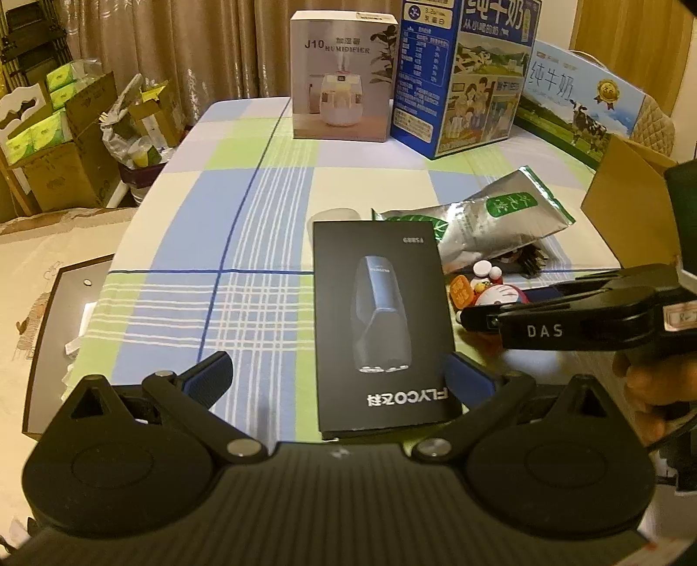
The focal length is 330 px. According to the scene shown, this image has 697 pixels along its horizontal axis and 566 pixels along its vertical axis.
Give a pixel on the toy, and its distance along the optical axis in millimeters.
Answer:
(495,290), 217 millimeters

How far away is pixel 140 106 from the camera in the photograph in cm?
73.2

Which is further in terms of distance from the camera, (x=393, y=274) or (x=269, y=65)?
(x=269, y=65)

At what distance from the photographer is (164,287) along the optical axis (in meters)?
0.257

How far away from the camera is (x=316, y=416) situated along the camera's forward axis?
0.195 meters

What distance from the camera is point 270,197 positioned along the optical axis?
0.343 metres

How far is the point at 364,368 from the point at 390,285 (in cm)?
5.0

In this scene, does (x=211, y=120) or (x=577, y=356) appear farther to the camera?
(x=211, y=120)

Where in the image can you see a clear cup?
[337, 215]

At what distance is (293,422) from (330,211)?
0.212 m

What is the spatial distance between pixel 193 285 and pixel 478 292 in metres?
0.234

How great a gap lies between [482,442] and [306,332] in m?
0.188

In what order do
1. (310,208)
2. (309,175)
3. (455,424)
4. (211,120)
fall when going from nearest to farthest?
1. (455,424)
2. (310,208)
3. (309,175)
4. (211,120)

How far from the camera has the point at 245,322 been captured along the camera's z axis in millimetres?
240

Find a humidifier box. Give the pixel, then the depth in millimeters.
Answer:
[343,74], 360 millimeters

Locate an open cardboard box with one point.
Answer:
(623, 204)

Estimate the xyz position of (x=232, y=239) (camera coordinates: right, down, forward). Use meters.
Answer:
(-0.103, -0.035, 0.298)

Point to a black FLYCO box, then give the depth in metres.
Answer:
(383, 331), 0.172 metres

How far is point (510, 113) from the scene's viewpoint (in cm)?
44.6

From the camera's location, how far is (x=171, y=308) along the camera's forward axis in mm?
244

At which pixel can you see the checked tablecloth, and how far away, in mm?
(208, 227), 308 mm

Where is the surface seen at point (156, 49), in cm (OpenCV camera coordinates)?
(-82.3, -101.6, 101.6)

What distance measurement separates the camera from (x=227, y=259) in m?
0.281
